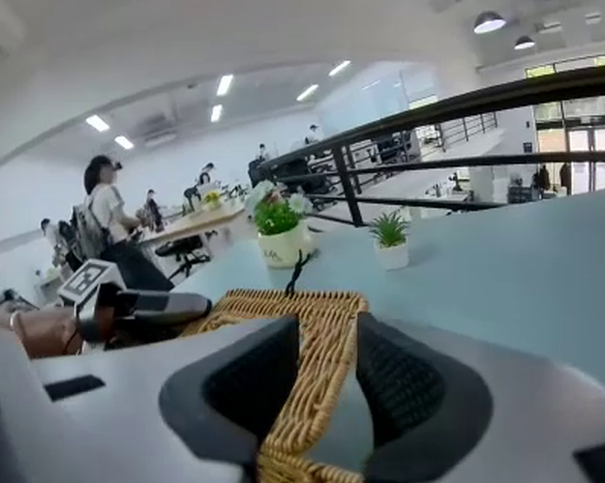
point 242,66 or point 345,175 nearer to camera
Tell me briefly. Point 345,175, I think.
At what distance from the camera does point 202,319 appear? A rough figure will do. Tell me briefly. Around 0.23 metres.
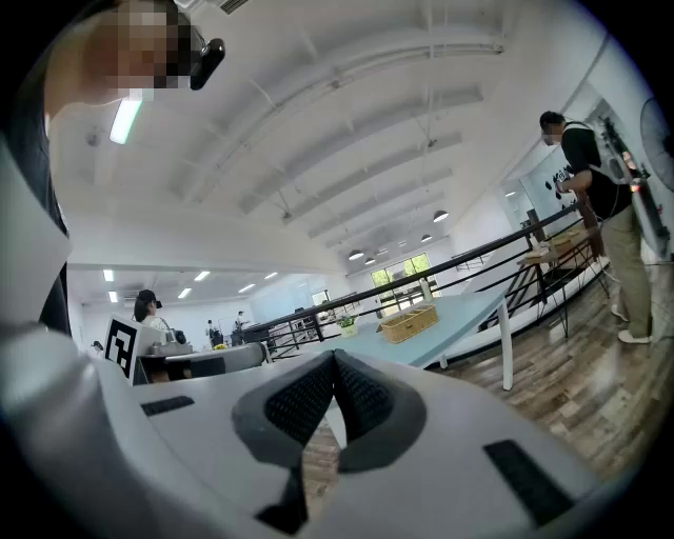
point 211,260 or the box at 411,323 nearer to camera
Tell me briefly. The box at 411,323, I think.
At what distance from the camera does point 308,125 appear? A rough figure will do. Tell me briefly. Around 2.02 metres.
